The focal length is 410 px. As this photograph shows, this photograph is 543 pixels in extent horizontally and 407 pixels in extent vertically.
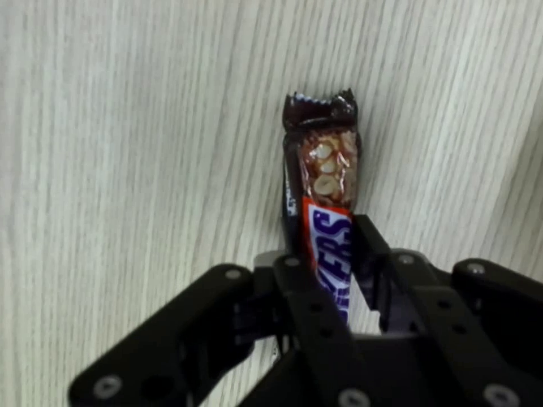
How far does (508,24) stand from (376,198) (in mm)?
87

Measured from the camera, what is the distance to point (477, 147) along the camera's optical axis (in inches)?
7.33

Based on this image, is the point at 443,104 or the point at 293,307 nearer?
the point at 293,307

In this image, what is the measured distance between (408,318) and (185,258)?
0.117m

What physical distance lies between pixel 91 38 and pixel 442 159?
0.158 metres

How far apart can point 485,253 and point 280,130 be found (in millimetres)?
114

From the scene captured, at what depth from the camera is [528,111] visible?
183mm

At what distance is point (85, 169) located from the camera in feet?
0.593

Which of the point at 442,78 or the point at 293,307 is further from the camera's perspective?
the point at 442,78

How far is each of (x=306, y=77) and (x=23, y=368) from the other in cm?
20.3

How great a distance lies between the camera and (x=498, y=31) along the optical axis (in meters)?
0.173

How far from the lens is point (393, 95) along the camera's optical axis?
178 millimetres

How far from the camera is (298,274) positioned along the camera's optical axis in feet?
0.403

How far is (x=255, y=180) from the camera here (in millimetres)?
186

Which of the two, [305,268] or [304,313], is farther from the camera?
[305,268]

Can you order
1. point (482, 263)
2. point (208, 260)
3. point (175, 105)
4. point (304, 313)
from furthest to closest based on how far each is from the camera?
point (208, 260) > point (175, 105) > point (482, 263) > point (304, 313)

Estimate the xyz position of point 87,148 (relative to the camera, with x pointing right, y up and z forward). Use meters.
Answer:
(-0.081, 0.024, 0.178)

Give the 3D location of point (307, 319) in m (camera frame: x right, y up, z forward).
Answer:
(0.008, -0.027, 0.095)

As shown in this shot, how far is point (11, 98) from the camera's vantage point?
0.171m

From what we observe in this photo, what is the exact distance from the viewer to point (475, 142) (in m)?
0.186

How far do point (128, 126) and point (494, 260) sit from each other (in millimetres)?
180

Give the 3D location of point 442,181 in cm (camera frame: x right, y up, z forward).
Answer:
(7.6, 1.0, 19.0)

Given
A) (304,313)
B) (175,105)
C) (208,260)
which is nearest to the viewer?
(304,313)
